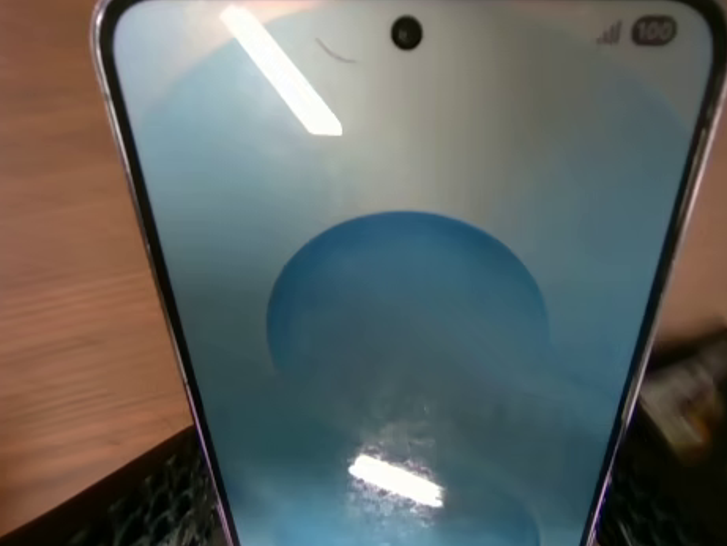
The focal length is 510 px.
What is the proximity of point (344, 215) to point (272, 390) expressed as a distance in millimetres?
33

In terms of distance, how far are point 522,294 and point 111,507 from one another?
0.061 meters

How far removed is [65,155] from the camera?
16.2 centimetres

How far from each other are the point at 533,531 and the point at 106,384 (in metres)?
0.212

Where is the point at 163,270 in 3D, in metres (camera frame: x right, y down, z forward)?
(-0.029, 0.000, 0.077)

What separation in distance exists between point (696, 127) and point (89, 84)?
0.499 feet

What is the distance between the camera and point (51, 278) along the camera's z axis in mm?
194

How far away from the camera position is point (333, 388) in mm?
83

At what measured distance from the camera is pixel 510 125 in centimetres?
6.2

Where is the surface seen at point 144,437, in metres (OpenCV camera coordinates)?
(-0.116, 0.088, 0.283)

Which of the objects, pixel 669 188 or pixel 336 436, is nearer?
pixel 669 188

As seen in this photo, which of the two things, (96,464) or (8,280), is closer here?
(8,280)

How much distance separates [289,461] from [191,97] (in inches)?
2.39

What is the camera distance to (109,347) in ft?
0.746

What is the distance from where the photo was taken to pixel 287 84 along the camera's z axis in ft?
0.208

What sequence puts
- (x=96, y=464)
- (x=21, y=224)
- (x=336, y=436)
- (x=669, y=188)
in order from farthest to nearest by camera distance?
1. (x=96, y=464)
2. (x=21, y=224)
3. (x=336, y=436)
4. (x=669, y=188)

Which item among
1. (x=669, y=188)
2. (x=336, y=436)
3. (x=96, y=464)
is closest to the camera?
(x=669, y=188)

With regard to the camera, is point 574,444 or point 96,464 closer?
point 574,444

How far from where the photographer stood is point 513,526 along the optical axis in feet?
0.301

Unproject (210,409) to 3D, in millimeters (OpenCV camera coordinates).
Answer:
(-25, 23, 87)

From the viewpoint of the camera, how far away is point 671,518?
67 millimetres

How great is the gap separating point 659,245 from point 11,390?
255 millimetres

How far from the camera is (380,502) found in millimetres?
93
